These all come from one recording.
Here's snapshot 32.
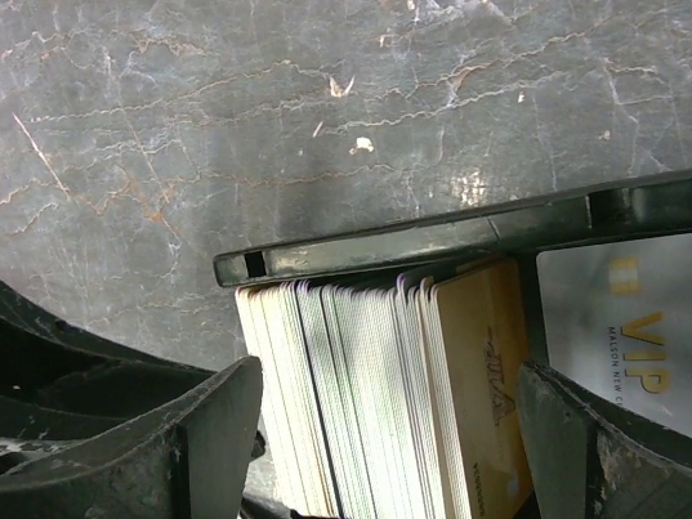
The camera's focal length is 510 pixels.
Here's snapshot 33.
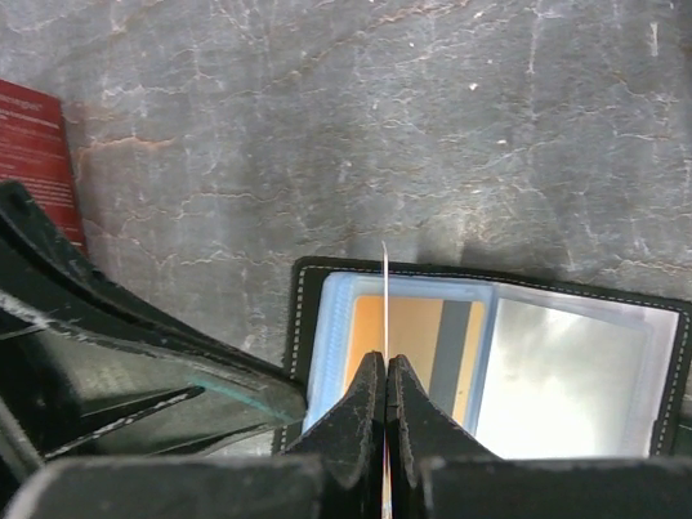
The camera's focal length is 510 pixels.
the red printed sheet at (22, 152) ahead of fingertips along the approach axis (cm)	17.0
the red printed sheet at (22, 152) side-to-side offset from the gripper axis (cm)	20.7 to the left
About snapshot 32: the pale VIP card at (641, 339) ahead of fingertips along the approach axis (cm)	1.1
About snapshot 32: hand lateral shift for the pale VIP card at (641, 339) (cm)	8.1 to the right
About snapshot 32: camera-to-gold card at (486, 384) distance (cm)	15.7
